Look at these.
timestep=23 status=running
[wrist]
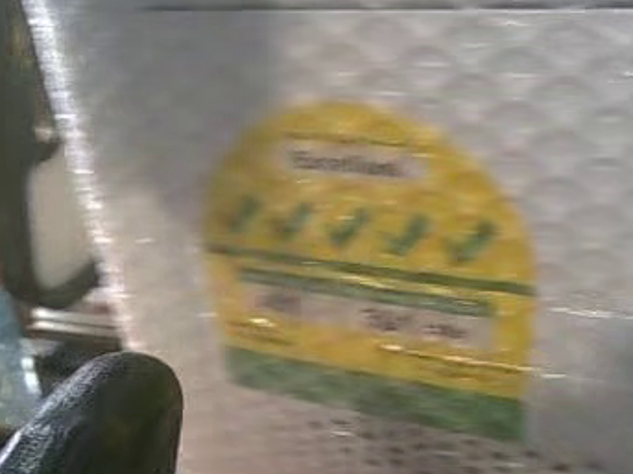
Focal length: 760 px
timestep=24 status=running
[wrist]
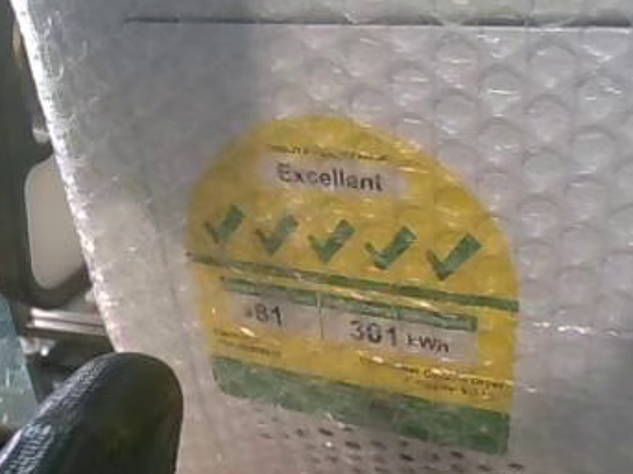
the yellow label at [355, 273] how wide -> 8.1 centimeters
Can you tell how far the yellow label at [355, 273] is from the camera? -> 17.2 centimeters
